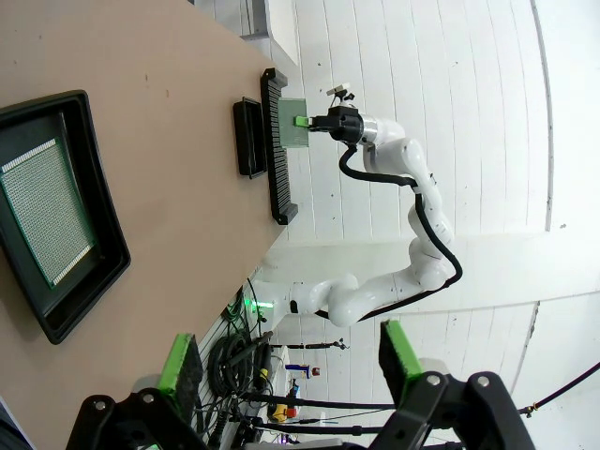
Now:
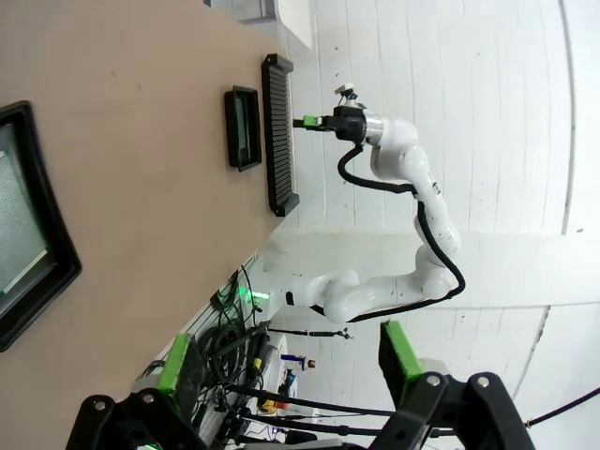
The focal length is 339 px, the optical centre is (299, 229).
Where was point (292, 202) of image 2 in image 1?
[291, 211]
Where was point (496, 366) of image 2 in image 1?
[492, 364]
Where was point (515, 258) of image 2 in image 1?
[502, 257]
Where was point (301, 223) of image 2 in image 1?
[291, 238]
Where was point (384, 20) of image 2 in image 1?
[364, 35]
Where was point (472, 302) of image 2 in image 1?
[463, 303]
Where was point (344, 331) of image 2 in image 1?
[340, 341]
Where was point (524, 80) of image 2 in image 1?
[501, 86]
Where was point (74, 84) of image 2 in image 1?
[115, 84]
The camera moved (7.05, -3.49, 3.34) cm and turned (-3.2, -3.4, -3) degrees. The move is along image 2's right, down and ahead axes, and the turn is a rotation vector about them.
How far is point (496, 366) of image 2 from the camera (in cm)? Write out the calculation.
In image 1: (492, 364)
Lens distortion: too large to triangulate
Depth ≈ 213.6 cm
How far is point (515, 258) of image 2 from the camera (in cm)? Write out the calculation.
In image 1: (502, 257)
Lens distortion: too large to triangulate
Depth ≈ 188.3 cm
